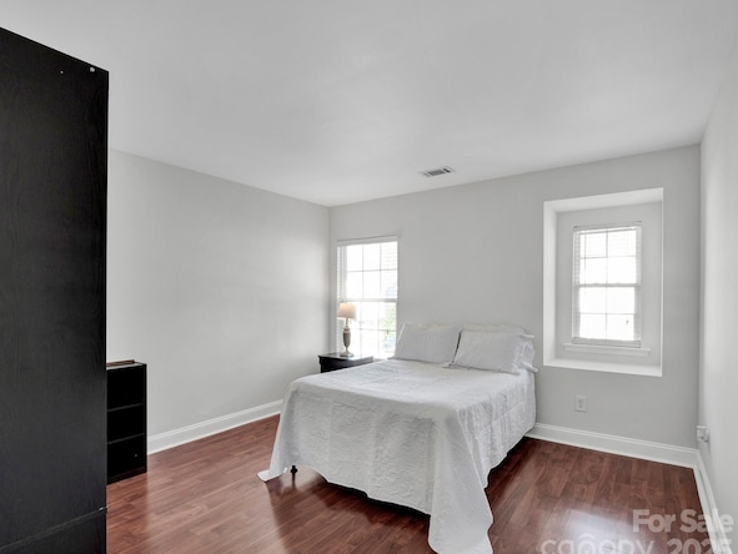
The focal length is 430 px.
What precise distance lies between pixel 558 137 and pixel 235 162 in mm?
2649

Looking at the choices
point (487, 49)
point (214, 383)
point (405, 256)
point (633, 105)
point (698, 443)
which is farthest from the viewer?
point (405, 256)

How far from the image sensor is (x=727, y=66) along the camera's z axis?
7.33ft

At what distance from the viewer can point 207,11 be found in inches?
71.0

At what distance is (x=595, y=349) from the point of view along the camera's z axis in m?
4.17

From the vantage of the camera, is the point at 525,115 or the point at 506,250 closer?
the point at 525,115

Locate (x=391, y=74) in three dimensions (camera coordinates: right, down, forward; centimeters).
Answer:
(12, -107, 230)

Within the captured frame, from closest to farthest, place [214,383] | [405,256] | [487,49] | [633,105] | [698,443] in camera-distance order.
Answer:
[487,49] < [633,105] < [698,443] < [214,383] < [405,256]

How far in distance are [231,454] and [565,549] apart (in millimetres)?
2532

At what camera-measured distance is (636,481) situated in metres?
3.07

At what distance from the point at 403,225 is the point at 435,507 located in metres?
3.22

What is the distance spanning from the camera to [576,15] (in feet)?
6.04

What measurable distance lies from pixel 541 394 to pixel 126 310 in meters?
3.70

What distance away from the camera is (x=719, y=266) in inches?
96.7

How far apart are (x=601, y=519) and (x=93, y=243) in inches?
117

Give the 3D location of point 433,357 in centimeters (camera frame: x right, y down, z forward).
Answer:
(63, 79, 421)

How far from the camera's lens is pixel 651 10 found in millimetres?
1819

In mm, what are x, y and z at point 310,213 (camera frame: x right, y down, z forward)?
(-733, -780, 5344)

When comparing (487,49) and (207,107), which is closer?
(487,49)

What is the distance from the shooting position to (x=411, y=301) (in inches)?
192

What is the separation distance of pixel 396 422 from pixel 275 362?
8.25ft

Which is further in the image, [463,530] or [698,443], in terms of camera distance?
[698,443]

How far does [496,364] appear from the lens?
378 centimetres
